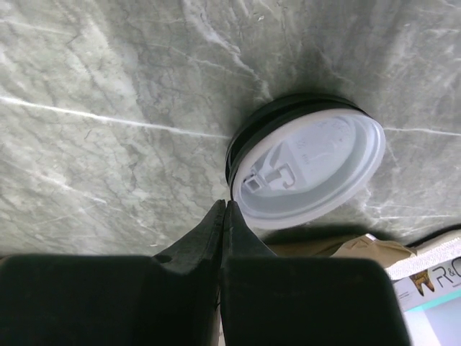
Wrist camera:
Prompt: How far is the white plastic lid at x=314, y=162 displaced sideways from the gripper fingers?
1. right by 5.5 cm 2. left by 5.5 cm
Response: 1

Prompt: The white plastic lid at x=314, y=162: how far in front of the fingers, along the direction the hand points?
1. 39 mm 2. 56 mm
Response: 1

